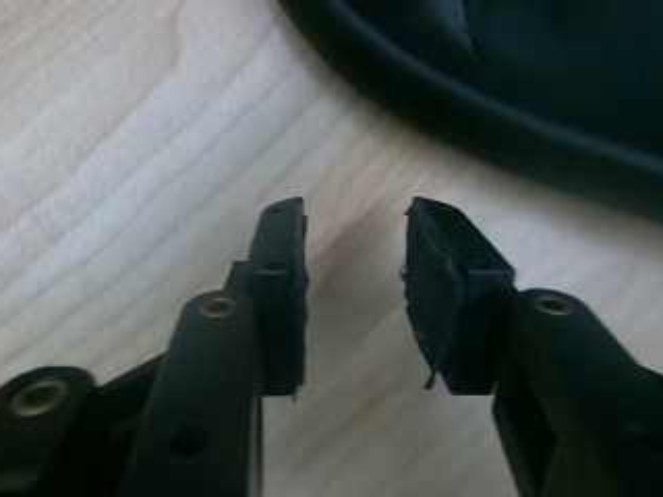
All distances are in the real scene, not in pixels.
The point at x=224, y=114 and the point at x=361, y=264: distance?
Approx. 5.5 centimetres.
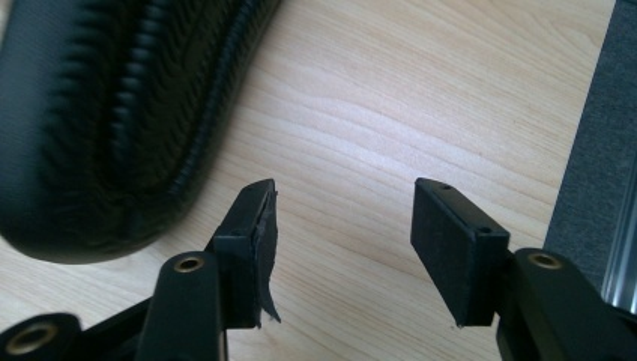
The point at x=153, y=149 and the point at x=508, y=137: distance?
Approx. 17.9 centimetres.
